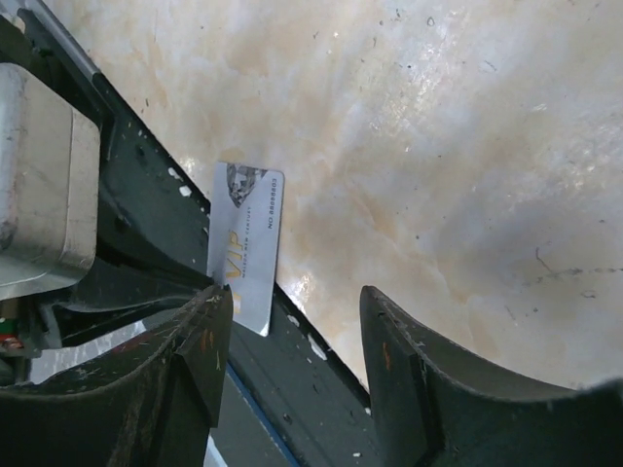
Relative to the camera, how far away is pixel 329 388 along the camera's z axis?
0.198 meters

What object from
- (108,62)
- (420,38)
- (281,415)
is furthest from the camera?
(108,62)

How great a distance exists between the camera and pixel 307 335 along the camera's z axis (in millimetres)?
204

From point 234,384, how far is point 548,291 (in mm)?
172

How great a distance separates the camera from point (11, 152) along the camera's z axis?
0.078 m

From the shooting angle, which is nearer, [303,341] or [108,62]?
[303,341]

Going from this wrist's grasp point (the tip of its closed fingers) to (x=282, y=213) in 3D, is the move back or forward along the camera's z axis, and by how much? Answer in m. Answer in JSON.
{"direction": "forward", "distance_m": 0.056}

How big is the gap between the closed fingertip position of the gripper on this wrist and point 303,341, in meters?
0.064

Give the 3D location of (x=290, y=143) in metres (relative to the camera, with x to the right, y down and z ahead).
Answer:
(-0.010, -0.042, 0.196)

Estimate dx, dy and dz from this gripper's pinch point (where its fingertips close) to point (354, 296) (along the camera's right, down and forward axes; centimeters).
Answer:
(2.5, 0.6, 3.4)

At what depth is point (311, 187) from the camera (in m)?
0.191

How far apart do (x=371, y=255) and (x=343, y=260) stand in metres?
0.015

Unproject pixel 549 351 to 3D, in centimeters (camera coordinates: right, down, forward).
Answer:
(7.6, 3.8, 13.5)

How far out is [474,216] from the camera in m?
0.145

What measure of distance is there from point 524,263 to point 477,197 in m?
0.026

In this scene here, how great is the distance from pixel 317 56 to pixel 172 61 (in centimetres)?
11.4

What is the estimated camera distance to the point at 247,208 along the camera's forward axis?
221 mm

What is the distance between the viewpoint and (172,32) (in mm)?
246

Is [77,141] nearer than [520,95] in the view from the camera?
Yes

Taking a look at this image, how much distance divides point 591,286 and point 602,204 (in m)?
0.024

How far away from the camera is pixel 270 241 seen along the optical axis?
8.34 inches

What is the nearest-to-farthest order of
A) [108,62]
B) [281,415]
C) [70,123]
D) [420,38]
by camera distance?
[70,123], [420,38], [281,415], [108,62]

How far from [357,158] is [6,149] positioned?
123mm

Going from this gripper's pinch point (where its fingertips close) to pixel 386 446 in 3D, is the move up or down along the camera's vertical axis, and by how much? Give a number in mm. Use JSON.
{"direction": "down", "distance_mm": 33}

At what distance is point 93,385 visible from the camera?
0.213 feet

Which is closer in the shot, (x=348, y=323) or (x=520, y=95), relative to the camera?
(x=520, y=95)

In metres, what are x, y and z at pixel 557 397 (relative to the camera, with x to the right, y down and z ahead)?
(0.024, 0.016, 0.041)
